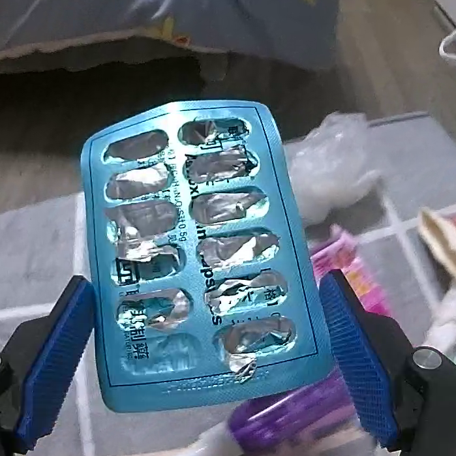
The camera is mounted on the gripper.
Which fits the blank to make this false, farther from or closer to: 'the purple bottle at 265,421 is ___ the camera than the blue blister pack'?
closer to
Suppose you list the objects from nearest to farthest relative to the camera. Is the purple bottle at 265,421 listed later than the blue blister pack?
yes
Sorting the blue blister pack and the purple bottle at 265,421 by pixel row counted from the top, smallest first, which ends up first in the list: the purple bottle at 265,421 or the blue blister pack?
the blue blister pack
